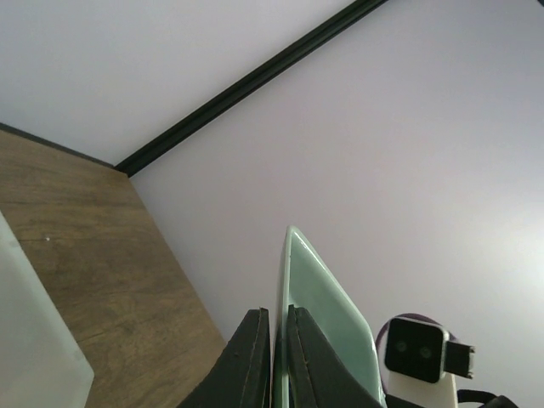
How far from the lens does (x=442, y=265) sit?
0.66 meters

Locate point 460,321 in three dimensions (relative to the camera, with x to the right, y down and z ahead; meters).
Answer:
(0.362, 0.225, 0.645)

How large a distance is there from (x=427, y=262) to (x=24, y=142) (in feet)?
2.34

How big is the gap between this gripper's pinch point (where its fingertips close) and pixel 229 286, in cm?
63.0

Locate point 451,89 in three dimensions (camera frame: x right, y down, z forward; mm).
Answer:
(376, -250, 704)

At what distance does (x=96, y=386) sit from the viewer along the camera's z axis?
31.6 cm

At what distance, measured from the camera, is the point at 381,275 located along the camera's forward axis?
2.209 ft

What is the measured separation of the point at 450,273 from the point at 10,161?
74.3cm

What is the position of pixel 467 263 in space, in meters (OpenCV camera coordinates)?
(0.381, 0.112, 0.657)

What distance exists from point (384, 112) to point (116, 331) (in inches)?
25.11

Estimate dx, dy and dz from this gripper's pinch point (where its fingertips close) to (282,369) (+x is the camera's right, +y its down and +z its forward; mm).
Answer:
(1, 4, -15)

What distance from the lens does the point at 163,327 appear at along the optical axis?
0.48 m

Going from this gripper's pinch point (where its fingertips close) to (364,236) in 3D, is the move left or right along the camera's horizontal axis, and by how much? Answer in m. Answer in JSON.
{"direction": "right", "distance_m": 0.182}

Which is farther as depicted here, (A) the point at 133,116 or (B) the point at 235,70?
(B) the point at 235,70

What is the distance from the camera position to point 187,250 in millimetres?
723

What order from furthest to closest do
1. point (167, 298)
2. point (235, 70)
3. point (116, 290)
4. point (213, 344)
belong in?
1. point (235, 70)
2. point (213, 344)
3. point (167, 298)
4. point (116, 290)

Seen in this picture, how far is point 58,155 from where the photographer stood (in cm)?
50.7

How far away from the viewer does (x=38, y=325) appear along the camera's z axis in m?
0.22

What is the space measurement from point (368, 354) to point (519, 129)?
734 mm

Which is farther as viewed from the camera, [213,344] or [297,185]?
[297,185]

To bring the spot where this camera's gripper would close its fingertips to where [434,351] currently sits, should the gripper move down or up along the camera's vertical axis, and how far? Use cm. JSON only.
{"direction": "down", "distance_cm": 7.4}

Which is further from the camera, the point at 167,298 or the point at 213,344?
the point at 213,344

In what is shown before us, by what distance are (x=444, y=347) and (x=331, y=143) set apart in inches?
20.87

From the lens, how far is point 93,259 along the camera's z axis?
0.43m

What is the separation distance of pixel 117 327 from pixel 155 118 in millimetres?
430

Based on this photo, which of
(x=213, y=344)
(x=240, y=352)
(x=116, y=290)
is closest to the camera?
(x=240, y=352)

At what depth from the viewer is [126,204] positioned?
2.023 ft
